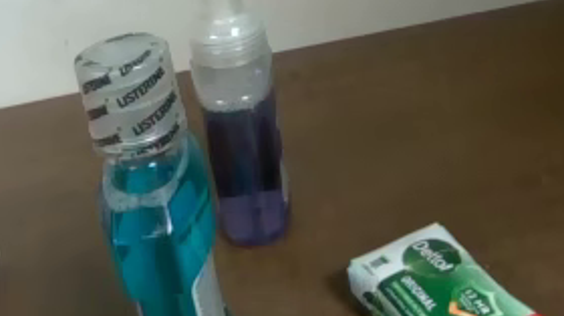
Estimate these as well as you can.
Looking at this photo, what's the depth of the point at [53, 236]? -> Approximately 42.2 centimetres.
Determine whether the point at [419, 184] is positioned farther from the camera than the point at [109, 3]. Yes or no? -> No.
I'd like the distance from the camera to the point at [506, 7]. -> Approximately 64.5 centimetres.
